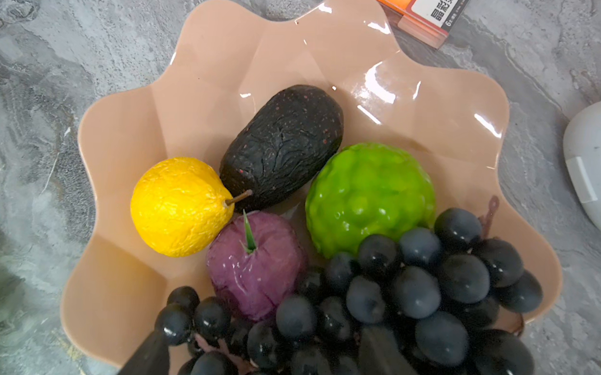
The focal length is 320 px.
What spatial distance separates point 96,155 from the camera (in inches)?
6.54

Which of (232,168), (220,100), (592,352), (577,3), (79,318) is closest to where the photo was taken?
(79,318)

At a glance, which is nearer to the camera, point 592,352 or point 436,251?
point 436,251

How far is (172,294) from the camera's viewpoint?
17.1 centimetres

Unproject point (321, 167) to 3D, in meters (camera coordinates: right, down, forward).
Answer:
(0.011, -0.012, 0.194)

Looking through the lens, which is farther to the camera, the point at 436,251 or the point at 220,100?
the point at 220,100

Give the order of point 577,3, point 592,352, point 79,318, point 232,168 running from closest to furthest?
point 79,318
point 232,168
point 592,352
point 577,3

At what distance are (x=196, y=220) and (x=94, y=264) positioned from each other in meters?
0.059

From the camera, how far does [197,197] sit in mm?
155

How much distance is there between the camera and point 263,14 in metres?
0.271

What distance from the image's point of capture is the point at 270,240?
0.562 ft

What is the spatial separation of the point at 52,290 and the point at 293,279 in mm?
167

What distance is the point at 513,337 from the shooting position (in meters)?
0.134

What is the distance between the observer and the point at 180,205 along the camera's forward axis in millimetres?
155

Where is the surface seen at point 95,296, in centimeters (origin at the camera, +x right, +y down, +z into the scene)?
(-10.2, 5.1, 15.2)

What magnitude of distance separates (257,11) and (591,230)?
0.298 meters

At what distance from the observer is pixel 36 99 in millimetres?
230

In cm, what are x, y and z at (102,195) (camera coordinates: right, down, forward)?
(-11.1, 0.4, 17.0)

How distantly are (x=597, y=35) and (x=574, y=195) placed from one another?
0.145 m

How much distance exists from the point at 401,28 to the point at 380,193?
18.2cm

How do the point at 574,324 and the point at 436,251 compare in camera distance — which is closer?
the point at 436,251

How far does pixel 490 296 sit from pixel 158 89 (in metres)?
0.201

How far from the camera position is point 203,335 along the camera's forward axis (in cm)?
15.5
